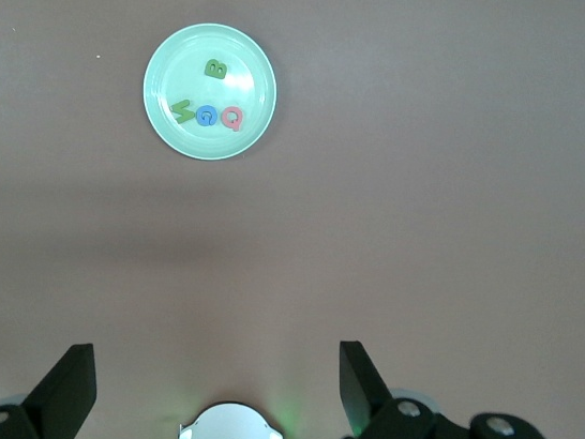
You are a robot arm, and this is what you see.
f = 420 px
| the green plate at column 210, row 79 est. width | 19.9 cm |
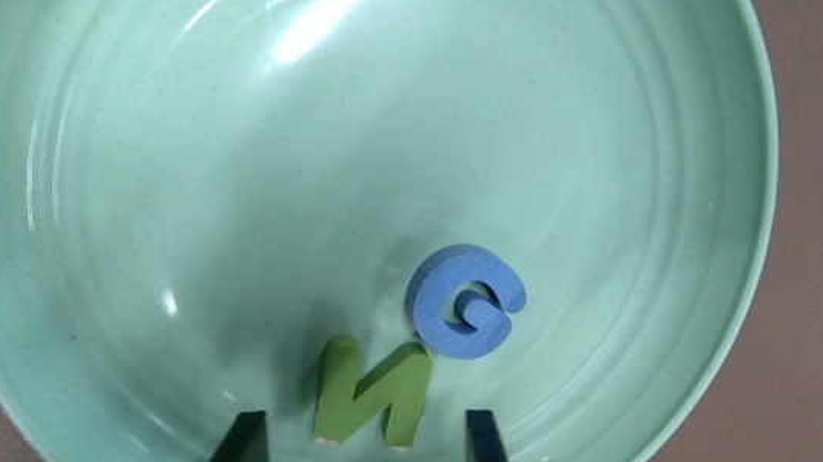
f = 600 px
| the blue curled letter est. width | 3.2 cm |
